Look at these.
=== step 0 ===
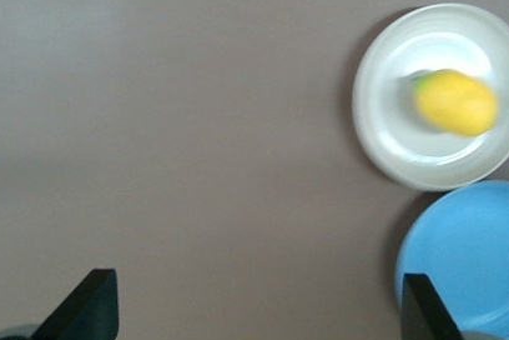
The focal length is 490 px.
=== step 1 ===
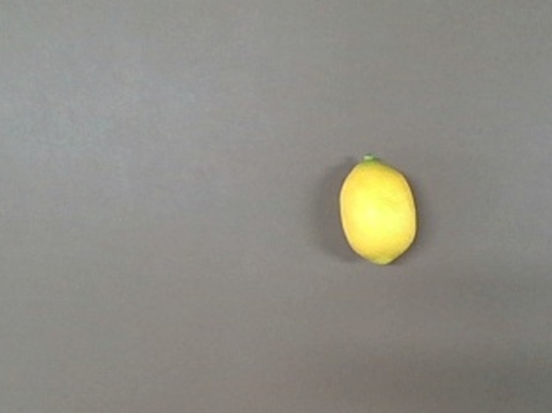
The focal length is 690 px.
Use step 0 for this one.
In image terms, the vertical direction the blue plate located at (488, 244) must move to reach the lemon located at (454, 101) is up.
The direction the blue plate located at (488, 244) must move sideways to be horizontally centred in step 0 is left.
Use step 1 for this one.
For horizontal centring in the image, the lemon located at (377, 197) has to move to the left.
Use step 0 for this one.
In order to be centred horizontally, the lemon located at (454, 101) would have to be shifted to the left.
